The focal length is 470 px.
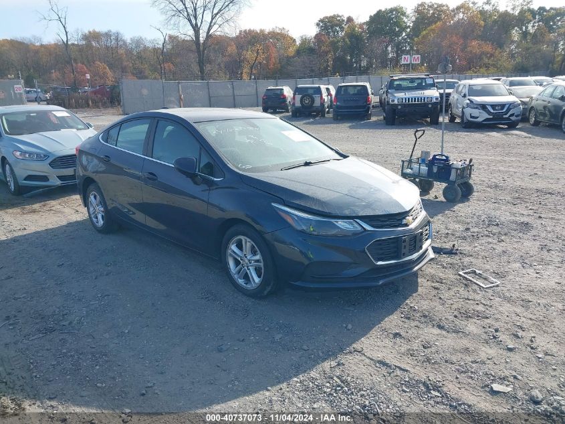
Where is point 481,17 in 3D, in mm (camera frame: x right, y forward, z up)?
(30514, 72750, 29898)

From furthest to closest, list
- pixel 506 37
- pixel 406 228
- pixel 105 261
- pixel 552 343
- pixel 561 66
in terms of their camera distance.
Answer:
pixel 506 37 > pixel 561 66 > pixel 105 261 > pixel 406 228 > pixel 552 343

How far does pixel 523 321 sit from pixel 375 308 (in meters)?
1.21

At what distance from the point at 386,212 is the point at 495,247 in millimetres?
2200

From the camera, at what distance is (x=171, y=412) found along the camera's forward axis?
298 centimetres

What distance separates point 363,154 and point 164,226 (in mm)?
8345

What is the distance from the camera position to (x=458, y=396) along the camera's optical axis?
10.0 ft

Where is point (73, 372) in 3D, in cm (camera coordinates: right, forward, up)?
(-151, 342, -116)

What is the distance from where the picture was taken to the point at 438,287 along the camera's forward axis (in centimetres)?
461

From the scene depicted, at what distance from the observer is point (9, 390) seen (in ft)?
10.6

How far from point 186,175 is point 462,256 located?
317 cm

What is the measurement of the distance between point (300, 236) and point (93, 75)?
7547 cm

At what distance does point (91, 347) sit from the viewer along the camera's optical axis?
3.75 metres

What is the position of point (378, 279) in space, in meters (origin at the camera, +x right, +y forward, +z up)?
(0.83, 4.07, -0.58)

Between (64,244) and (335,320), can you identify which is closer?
(335,320)

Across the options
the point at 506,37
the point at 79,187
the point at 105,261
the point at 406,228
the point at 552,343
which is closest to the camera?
the point at 552,343

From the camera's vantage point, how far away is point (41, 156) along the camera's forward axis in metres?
8.58

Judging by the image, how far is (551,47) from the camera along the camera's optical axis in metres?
59.6

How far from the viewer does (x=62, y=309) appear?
438 centimetres

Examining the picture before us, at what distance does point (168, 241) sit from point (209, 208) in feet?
3.12

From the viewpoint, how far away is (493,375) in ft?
10.6

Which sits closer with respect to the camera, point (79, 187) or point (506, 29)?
point (79, 187)

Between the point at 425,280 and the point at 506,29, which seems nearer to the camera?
the point at 425,280
